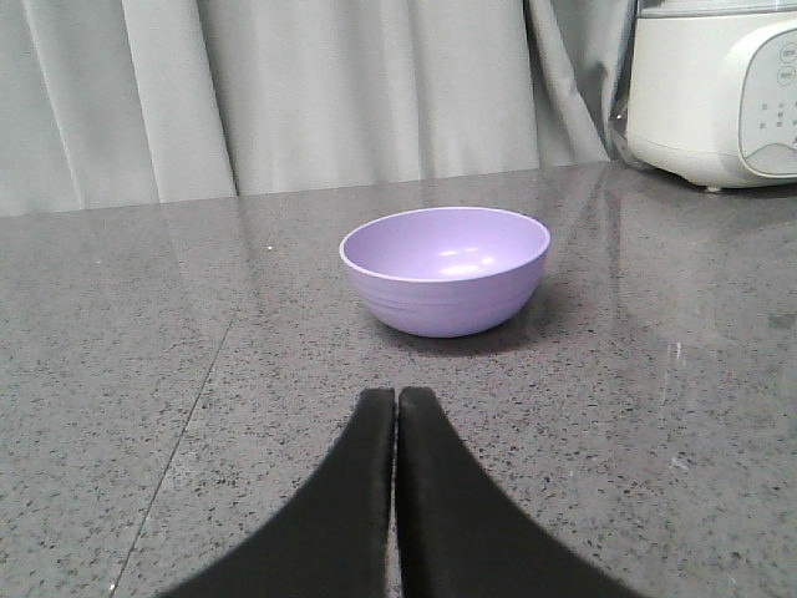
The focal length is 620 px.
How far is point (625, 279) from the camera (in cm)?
45.6
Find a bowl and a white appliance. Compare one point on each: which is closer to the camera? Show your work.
Bowl: at (447, 267), depth ≈ 44.9 cm
White appliance: at (716, 94), depth ≈ 56.8 cm
Comparison: 44.9 < 56.8
Closer to the camera: bowl
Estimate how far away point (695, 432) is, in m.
0.294
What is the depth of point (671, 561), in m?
0.230
